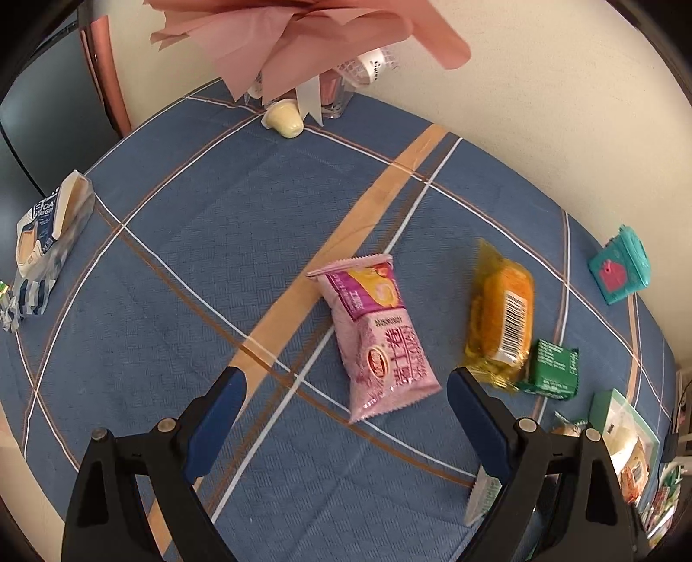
The camera sees the yellow cake packet located at column 501, row 315 at a depth of 161 millimetres.
The image puts pixel column 179, row 277 at a depth of 183 millimetres.
Relative to the camera, the pink snack packet located at column 376, row 328 sits at a depth of 148 millimetres.
Of the small cream cup located at column 283, row 119 and the green packet located at column 551, row 365, the one with the larger depth is the small cream cup.
Pixel column 165, row 232 lies at roughly 197 millimetres from the camera.
The nearer to the camera, of pixel column 465, row 139 and pixel column 416, row 278, is pixel column 416, row 278.
From the viewpoint of this photo, pixel column 197, row 369 is 160 millimetres away.
A straight line from the pink snack packet located at column 376, row 328 to the green packet located at column 551, row 365 would be 158 millimetres long.
